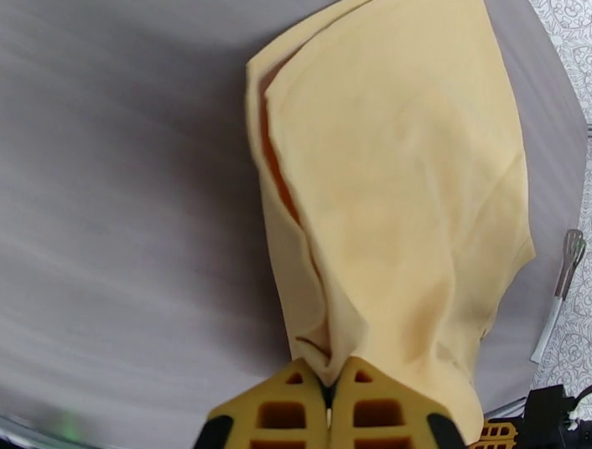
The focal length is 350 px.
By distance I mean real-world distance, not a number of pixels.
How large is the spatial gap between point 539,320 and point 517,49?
52.4 centimetres

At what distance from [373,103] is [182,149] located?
142mm

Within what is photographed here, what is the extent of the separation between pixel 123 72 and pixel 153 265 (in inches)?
4.32

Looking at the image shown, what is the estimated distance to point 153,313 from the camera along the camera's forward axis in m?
0.190

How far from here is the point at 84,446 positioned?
0.548ft

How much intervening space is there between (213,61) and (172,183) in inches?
2.97

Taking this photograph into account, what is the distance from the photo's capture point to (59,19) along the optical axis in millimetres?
133

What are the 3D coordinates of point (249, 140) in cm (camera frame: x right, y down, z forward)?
(-2.8, -5.1, 20.9)

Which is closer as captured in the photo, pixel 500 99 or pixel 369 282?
pixel 369 282

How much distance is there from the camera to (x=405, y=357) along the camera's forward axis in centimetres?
28.3

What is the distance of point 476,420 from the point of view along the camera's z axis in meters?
0.273

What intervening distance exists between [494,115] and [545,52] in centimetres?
33.9

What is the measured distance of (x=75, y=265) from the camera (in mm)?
163

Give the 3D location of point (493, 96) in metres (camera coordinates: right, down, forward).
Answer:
(0.226, -0.146, 0.337)

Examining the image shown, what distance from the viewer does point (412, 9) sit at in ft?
0.847

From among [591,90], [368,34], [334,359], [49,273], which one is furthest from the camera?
[591,90]

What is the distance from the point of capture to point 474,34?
309 mm

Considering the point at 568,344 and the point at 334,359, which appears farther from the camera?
the point at 568,344

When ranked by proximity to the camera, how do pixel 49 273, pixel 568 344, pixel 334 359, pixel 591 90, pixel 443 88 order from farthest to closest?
pixel 568 344, pixel 591 90, pixel 443 88, pixel 49 273, pixel 334 359

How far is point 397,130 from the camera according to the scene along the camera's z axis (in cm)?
25.7

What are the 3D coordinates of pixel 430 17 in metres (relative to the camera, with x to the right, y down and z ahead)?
(0.125, -0.196, 0.271)

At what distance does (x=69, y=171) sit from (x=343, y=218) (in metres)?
0.177

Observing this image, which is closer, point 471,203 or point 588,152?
point 471,203
